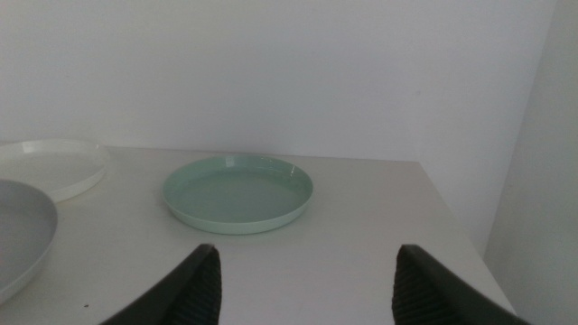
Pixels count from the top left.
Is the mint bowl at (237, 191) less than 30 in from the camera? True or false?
True.
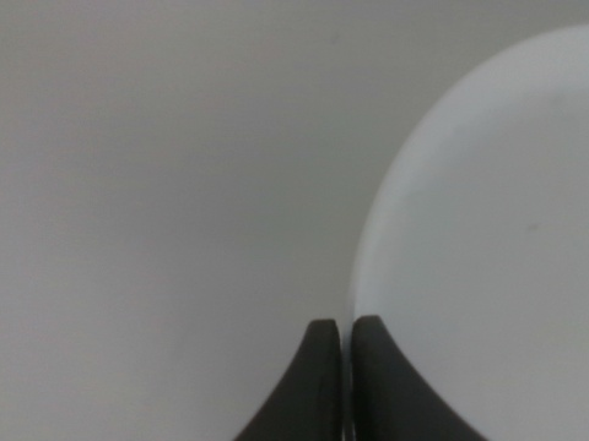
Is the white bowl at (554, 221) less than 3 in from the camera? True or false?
False.
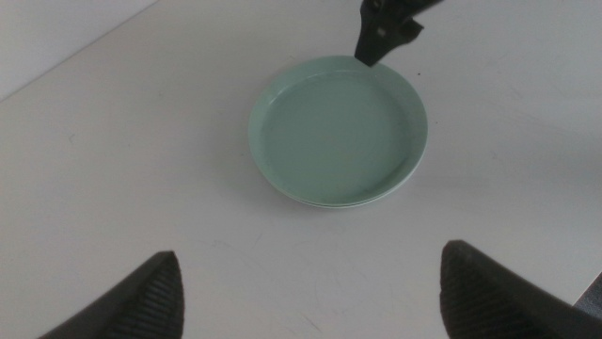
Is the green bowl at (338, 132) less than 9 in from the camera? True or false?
False.
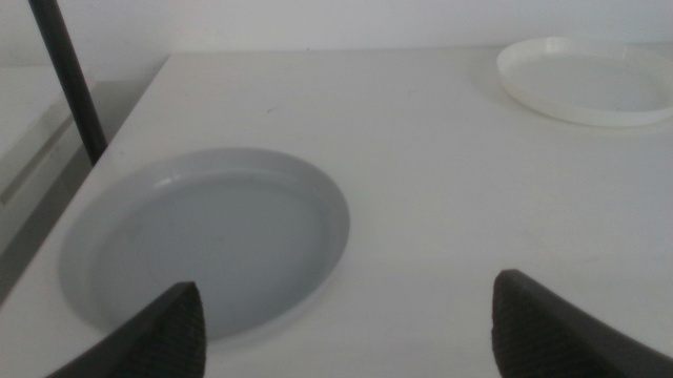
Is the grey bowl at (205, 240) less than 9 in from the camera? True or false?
False.
